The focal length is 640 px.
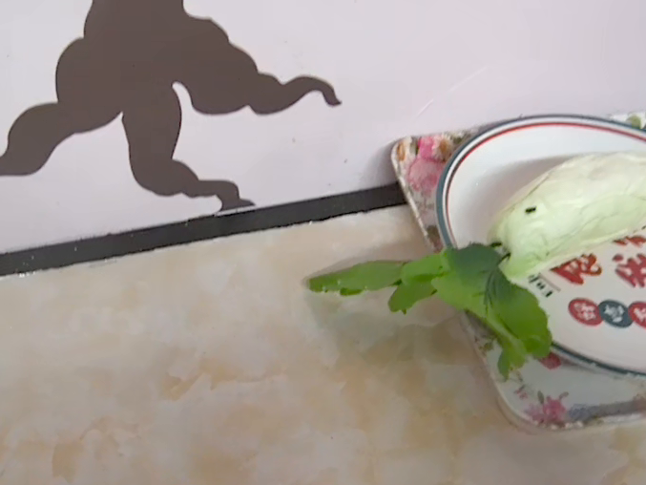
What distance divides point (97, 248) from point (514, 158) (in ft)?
0.902

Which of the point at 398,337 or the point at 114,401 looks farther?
the point at 398,337

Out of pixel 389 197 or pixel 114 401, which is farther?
pixel 389 197

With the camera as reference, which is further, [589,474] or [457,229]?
[457,229]

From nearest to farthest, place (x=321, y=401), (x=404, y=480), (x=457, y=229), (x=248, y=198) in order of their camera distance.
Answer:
(x=404, y=480)
(x=321, y=401)
(x=457, y=229)
(x=248, y=198)

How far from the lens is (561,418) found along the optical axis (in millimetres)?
331

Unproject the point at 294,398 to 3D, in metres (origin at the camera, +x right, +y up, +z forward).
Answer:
(-0.016, -0.076, 0.324)

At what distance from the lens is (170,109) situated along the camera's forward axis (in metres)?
0.380

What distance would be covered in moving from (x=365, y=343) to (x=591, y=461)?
0.122m

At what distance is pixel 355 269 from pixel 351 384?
0.201ft

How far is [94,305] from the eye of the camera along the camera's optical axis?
0.346 meters

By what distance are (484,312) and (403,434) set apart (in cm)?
6.8

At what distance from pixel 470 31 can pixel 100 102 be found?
0.232 meters

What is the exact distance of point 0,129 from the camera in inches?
13.67

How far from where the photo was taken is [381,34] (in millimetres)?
404

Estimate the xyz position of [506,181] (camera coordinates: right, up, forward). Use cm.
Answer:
(11.2, 3.3, 42.5)

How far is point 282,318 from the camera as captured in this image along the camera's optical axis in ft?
1.172

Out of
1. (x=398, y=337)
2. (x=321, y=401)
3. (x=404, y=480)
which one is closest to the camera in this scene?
(x=404, y=480)

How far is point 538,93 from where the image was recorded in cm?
48.0

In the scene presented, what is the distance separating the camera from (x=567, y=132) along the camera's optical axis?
46.1 cm

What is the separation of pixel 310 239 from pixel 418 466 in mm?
149

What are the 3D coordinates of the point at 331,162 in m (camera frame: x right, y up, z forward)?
(0.003, 0.049, 0.445)

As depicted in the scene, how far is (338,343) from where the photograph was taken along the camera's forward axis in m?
0.350
